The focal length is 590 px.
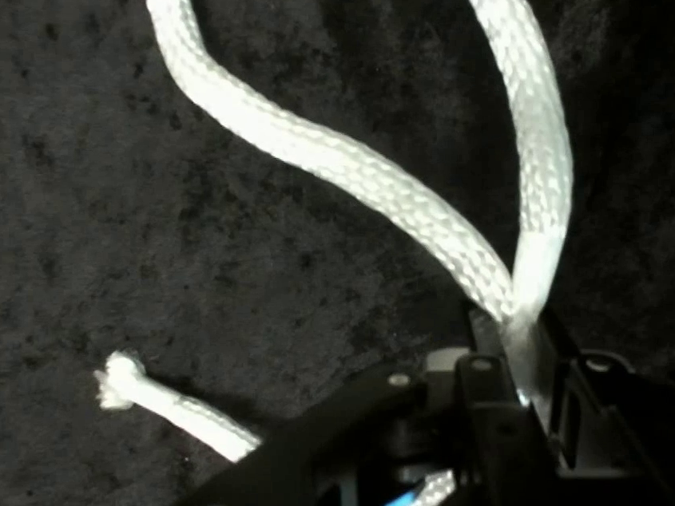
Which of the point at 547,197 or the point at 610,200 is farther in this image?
the point at 610,200

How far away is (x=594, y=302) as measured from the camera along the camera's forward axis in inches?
8.83

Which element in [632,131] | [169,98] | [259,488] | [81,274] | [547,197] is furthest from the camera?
[81,274]

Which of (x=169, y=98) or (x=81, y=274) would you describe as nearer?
(x=169, y=98)

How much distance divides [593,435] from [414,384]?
0.04 meters

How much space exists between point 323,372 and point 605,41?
17.0cm

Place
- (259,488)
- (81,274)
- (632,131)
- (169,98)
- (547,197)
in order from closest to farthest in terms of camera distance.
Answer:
(259,488), (547,197), (632,131), (169,98), (81,274)

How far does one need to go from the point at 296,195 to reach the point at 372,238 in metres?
0.03

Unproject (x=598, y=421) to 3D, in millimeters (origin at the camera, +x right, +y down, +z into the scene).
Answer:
(48, 31, 104)

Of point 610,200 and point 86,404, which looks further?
point 86,404

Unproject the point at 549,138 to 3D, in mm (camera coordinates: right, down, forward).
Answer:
(56, -30, 150)

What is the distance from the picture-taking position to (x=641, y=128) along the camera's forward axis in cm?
20.5

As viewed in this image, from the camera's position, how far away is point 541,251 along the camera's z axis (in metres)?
0.15

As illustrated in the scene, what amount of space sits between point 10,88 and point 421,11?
0.16 metres

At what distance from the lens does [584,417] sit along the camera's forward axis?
11.3cm

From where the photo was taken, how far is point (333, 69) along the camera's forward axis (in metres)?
0.22

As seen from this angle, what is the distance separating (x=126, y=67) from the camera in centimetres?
23.3

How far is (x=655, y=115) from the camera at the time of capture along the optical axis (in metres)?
0.20

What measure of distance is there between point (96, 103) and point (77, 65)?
0.049 ft

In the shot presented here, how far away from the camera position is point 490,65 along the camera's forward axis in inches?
8.24

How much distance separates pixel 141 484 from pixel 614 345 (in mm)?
220

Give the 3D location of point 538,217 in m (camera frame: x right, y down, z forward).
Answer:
(0.053, -0.009, 0.150)

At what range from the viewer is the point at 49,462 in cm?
28.5
